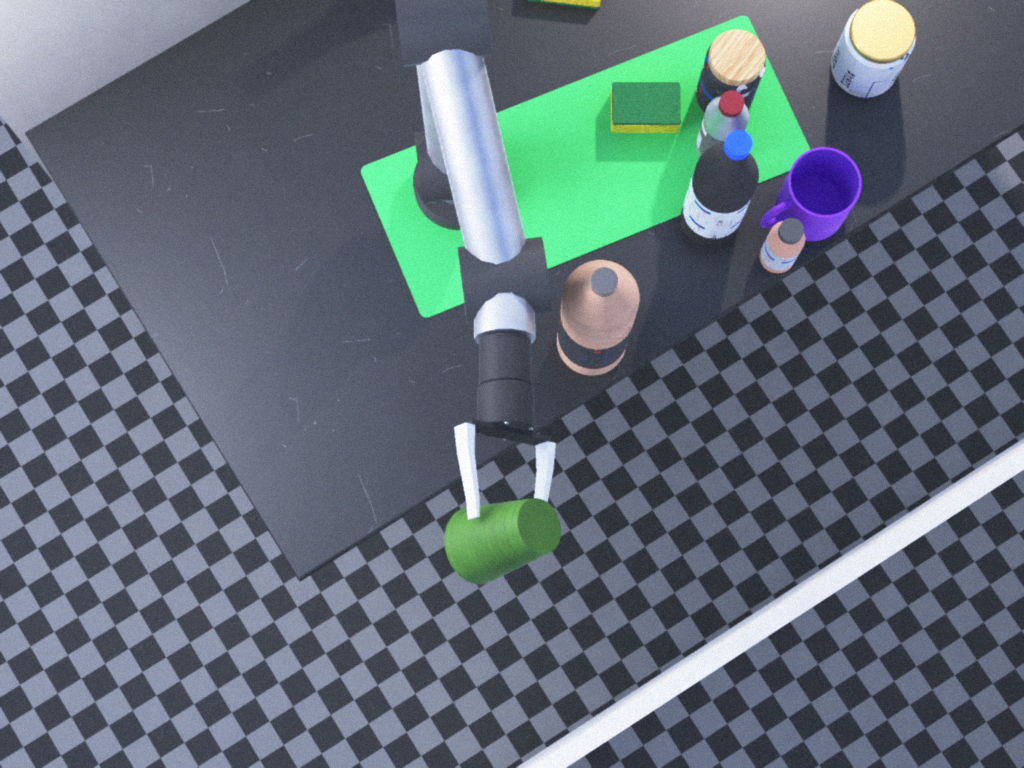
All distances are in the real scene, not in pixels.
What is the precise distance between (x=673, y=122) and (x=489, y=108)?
0.426 metres

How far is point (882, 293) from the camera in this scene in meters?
3.194

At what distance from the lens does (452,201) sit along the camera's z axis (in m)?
2.327

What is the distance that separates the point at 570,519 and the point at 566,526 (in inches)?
0.54

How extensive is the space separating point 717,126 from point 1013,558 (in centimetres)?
119.2

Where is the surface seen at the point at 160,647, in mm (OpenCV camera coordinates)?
(-583, 437, 3073)

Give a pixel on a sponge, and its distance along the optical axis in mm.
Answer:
(645, 107), 2363 mm

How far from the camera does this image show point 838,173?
2.340 m

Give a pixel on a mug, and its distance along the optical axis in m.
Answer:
(817, 193), 2.378 m

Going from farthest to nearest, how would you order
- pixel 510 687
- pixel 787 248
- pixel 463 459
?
1. pixel 510 687
2. pixel 787 248
3. pixel 463 459

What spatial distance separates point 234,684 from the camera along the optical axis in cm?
306.2

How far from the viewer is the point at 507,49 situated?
2.419 meters

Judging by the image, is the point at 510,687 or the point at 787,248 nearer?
the point at 787,248

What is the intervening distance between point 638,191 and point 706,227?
0.133 m

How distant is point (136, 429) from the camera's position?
10.314 ft

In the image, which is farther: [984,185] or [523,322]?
[984,185]

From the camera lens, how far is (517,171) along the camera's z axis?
238.5 centimetres

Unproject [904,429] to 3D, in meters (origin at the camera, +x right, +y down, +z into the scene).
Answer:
(0.667, 0.077, 3.148)

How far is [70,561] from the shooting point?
3.100 m
